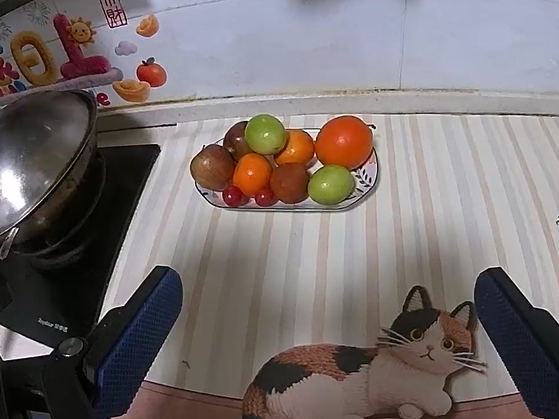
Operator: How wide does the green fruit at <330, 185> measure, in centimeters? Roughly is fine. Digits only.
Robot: 6
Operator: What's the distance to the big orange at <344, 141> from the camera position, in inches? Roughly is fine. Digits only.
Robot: 20
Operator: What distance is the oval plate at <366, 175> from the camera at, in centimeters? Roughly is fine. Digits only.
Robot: 52
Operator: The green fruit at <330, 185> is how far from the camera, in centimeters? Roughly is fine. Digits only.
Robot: 47
